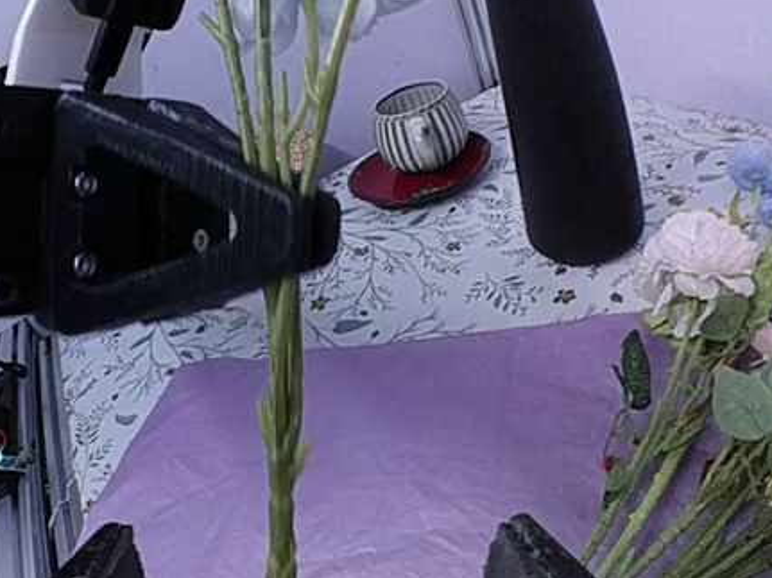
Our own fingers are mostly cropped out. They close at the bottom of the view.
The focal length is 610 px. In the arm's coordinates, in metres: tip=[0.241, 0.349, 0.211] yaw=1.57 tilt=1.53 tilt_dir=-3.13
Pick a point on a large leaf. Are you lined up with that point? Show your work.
Large leaf: at (747, 414)
Going straight down, the gripper lands: below the image
Error right in the image ≈ 0.158 m
Error up in the image ≈ 0.100 m
Image right, in the arm's axes = (cos(yaw), sin(yaw)) = (cos(1.57), sin(1.57)) = (0.001, 1.000)
Image up, in the arm's axes = (-sin(yaw), cos(yaw)) = (-1.000, 0.001)
Move = error right * image right + error up * image up = 0.158 * (0.001, 1.000) + 0.100 * (-1.000, 0.001) = (-0.100, 0.158) m
Target = tip + move = (0.241, 0.349) + (-0.100, 0.158) = (0.141, 0.507) m
Distance to move = sqrt((-0.100)^2 + 0.158^2) = 0.187 m
Lined up (within 0.02 m)? 0.187 >= 0.02, so no
